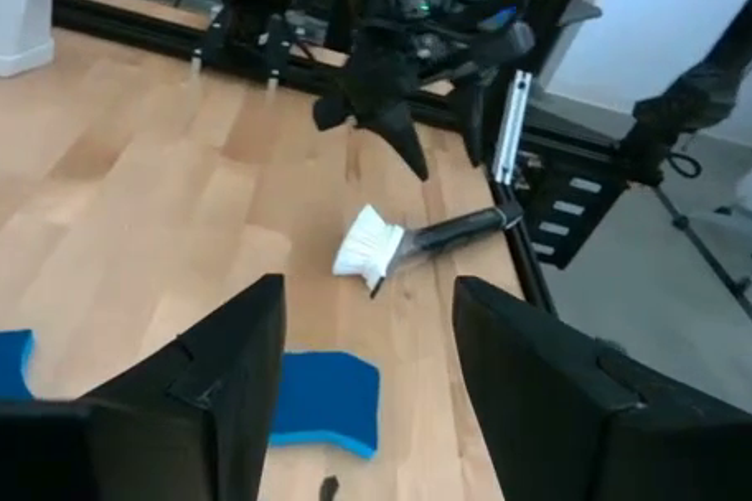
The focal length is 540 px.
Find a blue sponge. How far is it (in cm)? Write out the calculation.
Pixel: (329, 383)
Edges: (323, 442), (336, 354)
Size in pixels = √((336 − 323)² + (442 − 354)²) = 89 px
Actual size ≈ 6.4 cm
Distance from the camera = focal length × actual size ÷ size in pixels = 540 × 6.4 ÷ 89 = 38.8 cm
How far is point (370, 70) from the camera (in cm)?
38.0
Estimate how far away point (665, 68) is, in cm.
310.3
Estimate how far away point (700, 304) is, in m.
2.179
